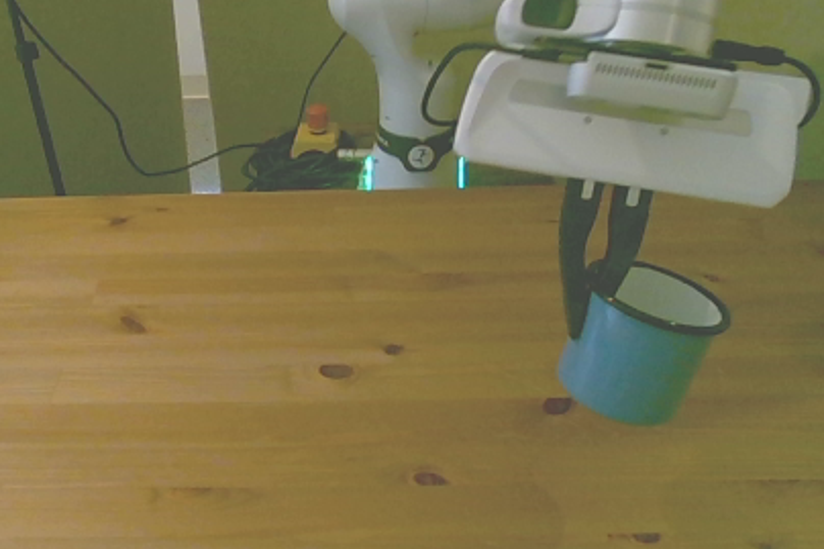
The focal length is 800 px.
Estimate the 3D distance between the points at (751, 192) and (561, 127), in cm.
11.7
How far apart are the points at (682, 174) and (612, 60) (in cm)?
8.1
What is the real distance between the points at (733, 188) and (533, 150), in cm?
11.8
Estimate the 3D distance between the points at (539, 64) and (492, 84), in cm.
3.0
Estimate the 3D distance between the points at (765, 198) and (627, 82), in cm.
10.7
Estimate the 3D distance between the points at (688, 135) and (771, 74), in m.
0.064
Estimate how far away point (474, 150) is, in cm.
50.5
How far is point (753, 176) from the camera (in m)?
0.477
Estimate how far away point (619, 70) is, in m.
0.476
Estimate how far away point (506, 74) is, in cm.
49.7
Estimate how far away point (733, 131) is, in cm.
47.8
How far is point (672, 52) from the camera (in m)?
0.459
